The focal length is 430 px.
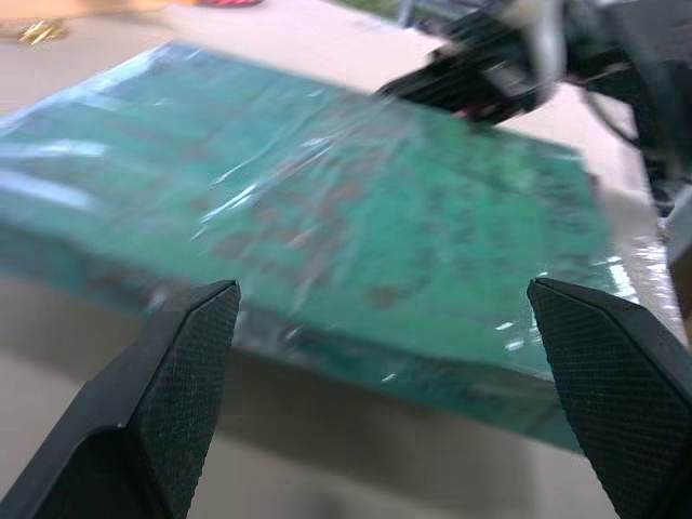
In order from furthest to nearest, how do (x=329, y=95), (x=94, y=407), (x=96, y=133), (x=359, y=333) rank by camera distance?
(x=329, y=95) > (x=96, y=133) > (x=359, y=333) > (x=94, y=407)

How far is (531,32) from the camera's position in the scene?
0.241 metres

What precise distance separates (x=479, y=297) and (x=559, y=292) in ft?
0.138

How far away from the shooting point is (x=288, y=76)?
238 mm

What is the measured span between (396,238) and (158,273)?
0.078 meters

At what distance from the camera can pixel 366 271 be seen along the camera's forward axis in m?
0.133

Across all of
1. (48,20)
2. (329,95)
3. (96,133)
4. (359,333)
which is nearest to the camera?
(359,333)

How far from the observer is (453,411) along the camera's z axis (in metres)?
0.119

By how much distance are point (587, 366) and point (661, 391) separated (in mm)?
19

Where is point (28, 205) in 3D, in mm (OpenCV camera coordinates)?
(-91, -16, 121)

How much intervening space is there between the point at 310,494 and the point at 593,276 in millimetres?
121

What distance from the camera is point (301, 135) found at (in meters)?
0.194

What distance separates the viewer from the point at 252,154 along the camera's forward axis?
174 mm

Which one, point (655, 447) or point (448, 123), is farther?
point (448, 123)

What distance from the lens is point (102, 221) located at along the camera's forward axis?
12.4cm

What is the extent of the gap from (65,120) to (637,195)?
39.1 cm

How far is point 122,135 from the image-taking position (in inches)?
6.41

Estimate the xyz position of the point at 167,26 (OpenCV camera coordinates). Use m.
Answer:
(-0.192, -0.252, 0.451)

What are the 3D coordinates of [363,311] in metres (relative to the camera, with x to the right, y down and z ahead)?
(0.005, 0.014, 0.120)

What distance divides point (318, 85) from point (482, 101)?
0.102 m

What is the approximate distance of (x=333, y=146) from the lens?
0.629 feet

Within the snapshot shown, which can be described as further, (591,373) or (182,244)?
(182,244)

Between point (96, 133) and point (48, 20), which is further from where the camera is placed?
point (48, 20)
